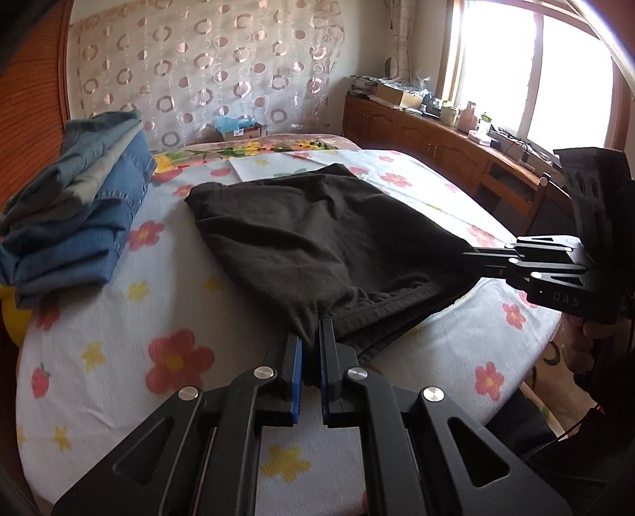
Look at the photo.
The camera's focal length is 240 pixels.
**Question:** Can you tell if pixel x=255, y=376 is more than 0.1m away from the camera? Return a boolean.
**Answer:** False

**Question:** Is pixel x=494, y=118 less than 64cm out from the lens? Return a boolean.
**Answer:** False

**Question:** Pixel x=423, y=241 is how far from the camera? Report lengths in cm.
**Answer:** Roughly 19.4cm.

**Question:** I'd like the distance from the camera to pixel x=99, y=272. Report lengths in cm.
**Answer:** Roughly 17.0cm.

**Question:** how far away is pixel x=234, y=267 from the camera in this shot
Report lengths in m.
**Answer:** Roughly 0.173m.

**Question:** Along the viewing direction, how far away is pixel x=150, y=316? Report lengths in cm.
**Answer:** Roughly 17.3cm.

